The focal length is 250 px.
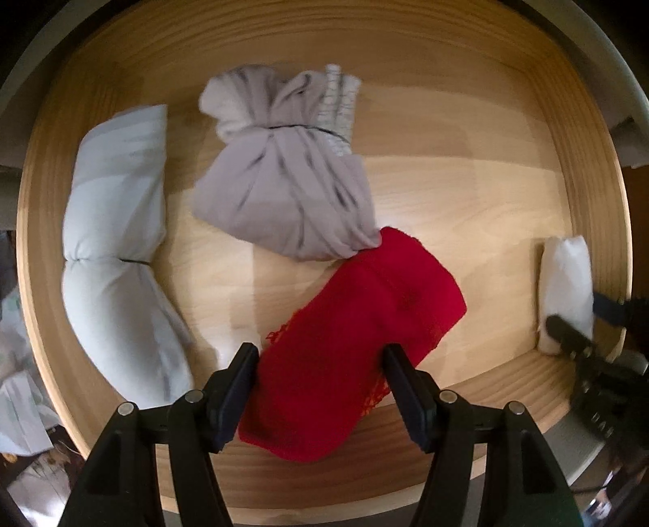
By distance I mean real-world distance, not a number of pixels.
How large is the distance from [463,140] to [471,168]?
0.64 inches

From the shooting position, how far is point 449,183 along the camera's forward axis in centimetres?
10.4

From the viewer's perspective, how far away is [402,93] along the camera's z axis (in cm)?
9.7

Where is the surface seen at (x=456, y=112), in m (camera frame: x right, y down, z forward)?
(0.075, -0.091, 0.100)

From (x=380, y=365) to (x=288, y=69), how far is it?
0.148 m

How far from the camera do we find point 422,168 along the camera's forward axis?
0.103m

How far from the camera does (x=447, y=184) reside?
10.4 cm

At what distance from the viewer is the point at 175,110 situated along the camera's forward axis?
0.093 metres

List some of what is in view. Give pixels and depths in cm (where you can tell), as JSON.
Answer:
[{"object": "band", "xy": [303, 126]}, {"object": "rolled red garment", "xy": [357, 340]}, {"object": "long pale blue-white roll", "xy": [118, 251]}, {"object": "open wooden drawer", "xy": [466, 194], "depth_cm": 10.5}]

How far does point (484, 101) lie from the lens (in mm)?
99

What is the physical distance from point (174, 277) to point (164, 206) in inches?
1.39

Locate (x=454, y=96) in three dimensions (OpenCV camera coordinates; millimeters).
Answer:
(76, -103, 98)

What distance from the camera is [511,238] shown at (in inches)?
4.35

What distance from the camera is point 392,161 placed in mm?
102

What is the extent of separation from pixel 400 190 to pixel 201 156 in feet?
0.305
